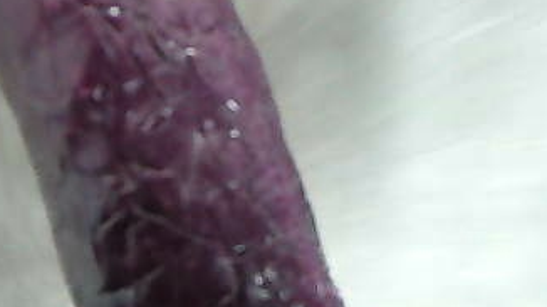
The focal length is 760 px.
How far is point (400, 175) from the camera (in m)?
0.19
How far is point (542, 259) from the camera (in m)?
0.20
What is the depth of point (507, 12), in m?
0.19
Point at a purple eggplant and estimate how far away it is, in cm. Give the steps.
Location: (126, 61)
Endpoints: (51, 212), (280, 135)
Size in the image = √((280 - 51)² + (212 - 135)²) = 242 px
True size ≈ 3.2 cm
Distance from the camera = focal length × true size / size in the image = 760 × 3.2 / 242 = 10.0 cm
